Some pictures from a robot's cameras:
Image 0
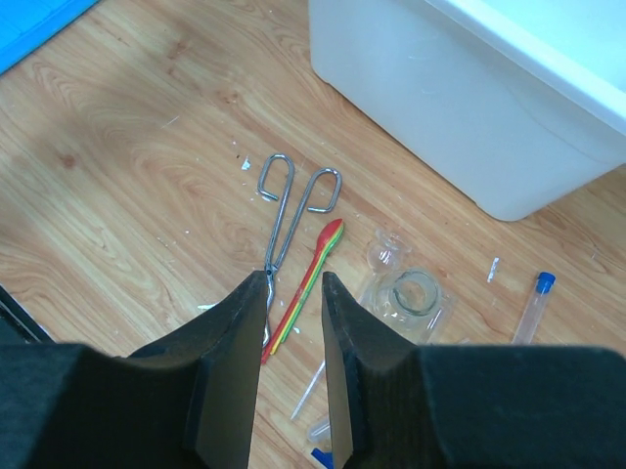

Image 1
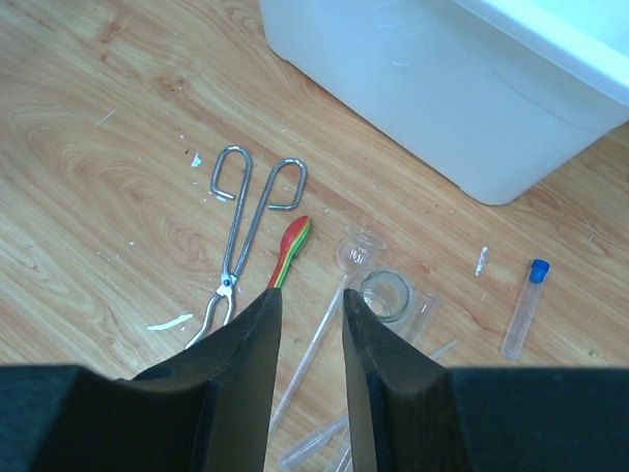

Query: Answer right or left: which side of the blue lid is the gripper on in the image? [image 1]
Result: left
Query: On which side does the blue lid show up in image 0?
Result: right
